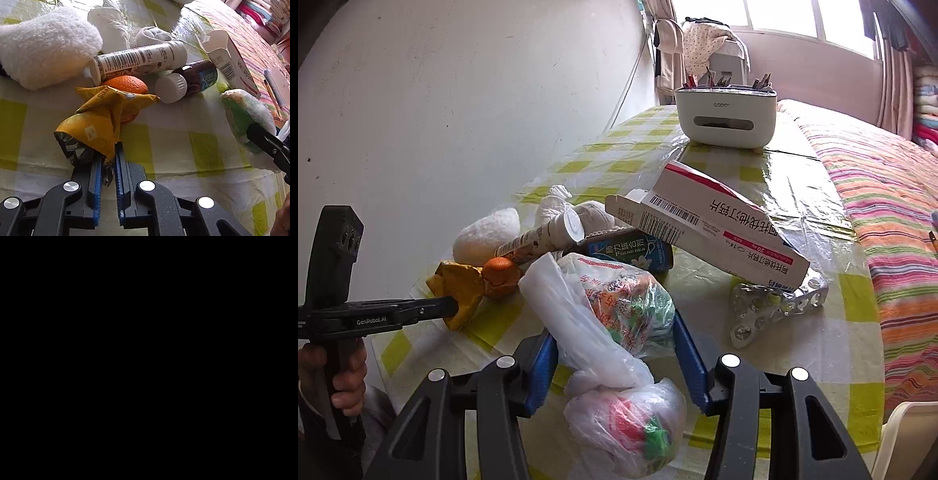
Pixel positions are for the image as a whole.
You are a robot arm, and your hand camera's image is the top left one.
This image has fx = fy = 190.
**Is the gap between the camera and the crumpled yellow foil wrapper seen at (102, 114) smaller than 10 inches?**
yes

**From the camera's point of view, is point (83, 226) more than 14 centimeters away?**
no

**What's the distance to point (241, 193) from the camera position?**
Close to 22.6 centimeters.

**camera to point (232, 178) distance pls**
It's 22.8 centimeters away.

